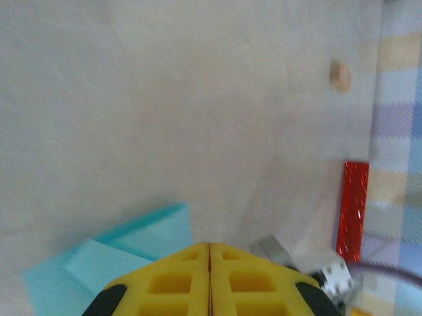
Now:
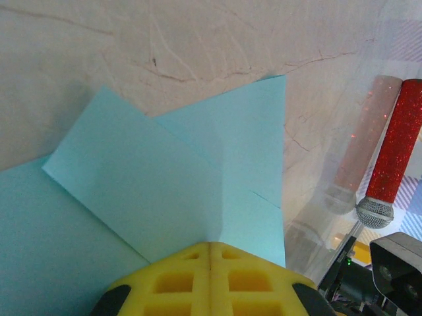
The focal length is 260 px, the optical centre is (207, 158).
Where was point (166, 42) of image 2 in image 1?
[122, 214]
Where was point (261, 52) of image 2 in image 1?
[173, 200]
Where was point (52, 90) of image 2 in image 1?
[82, 242]
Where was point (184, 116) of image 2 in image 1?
[132, 238]
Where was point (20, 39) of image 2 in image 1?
[74, 230]
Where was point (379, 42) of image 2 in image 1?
[286, 155]
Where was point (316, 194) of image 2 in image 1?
hidden
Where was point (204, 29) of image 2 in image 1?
[139, 204]
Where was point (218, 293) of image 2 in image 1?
on the gripper
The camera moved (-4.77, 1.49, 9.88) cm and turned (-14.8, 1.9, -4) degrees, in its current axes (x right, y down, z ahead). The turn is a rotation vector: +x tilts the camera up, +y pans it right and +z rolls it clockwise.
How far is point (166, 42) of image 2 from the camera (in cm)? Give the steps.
Same point in image 1: (122, 214)
Lens distortion: small
Without the rotation = (122, 214) rotated by (14.8, -1.9, 4) degrees = (113, 140)
Parallax in y = 140 - 42 = 98 px
Pixels from centre = 140 - 158 = -18 px
Depth = (focal length * move down - pixels from centre * move ahead) / parallax = (260 * 1.49 - (-18) * 9.88) / 98 = (387.4 - (-177.84)) / 98 = 565.24 / 98 = 5.8 cm
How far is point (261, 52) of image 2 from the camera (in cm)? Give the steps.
Same point in image 1: (173, 200)
Lens distortion: small
Without the rotation = (173, 200) rotated by (14.8, -1.9, 4) degrees = (164, 130)
Parallax in x = 164 - 261 = -97 px
Pixels from centre = 164 - 207 = -43 px
Depth = (focal length * move right - pixels from centre * move ahead) / parallax = (260 * (-4.77) - (-43) * 9.88) / (-97) = (-1240.2 - (-424.84)) / (-97) = -815.36 / (-97) = 8.4 cm
